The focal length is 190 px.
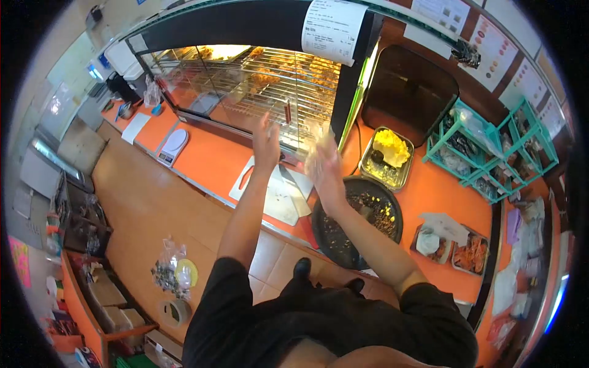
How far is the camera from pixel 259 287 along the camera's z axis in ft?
4.403

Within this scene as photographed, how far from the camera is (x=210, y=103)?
917 millimetres

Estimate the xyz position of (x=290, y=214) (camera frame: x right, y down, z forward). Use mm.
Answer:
(-6, 100, 702)

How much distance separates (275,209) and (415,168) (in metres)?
0.660

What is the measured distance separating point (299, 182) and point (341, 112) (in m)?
0.407

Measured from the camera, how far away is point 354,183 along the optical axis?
27.51 inches

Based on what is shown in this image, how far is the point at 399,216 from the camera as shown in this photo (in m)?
0.630

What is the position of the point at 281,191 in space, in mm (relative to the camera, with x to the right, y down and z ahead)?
(-43, 11, 742)

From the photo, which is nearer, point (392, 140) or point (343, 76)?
point (343, 76)

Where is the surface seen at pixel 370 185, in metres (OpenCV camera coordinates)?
(0.304, -0.013, 0.694)

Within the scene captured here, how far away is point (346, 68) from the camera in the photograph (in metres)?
0.273

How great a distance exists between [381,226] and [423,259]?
9.77 inches

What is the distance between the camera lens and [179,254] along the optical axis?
1.390 meters

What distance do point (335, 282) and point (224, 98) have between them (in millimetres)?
1419

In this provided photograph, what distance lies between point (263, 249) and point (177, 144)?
3.353ft

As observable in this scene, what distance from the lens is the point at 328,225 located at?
2.130ft

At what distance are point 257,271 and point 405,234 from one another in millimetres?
1194

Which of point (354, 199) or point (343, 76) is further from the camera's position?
point (354, 199)

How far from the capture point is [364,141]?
816 mm

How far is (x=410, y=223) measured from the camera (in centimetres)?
65.8
